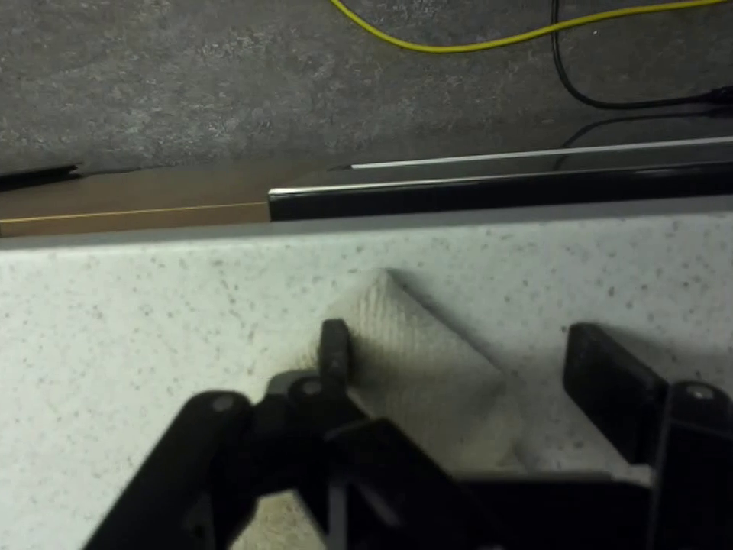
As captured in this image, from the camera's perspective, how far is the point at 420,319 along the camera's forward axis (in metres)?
0.162

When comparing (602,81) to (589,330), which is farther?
(602,81)

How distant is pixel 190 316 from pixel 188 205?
0.675 ft

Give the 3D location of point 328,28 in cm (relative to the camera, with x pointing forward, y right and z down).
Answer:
(97.8, -6.6, -43.0)

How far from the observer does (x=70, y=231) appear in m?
0.351

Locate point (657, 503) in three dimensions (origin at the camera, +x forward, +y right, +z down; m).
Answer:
(0.080, 0.041, 0.032)

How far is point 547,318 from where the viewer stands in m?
0.163

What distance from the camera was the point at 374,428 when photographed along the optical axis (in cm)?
9.9

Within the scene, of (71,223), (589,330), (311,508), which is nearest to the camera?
(311,508)

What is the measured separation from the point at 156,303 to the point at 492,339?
108mm

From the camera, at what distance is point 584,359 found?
5.98 inches

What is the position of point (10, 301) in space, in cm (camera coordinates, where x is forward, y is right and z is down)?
(19.2, -12.4, 0.9)

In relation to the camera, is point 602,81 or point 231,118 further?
point 231,118

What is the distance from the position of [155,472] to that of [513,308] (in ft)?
0.352

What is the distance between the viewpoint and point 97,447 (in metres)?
0.205

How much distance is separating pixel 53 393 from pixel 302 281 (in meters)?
0.107

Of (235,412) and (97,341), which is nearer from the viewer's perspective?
(235,412)

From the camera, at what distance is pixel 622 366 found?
133 millimetres

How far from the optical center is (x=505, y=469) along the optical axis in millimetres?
171

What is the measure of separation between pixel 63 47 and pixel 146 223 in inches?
37.74

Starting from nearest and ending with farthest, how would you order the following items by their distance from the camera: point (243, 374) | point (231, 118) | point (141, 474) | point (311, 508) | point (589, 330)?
point (141, 474), point (311, 508), point (589, 330), point (243, 374), point (231, 118)

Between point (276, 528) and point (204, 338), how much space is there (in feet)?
0.231

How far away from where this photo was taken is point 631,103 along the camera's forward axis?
36.09 inches
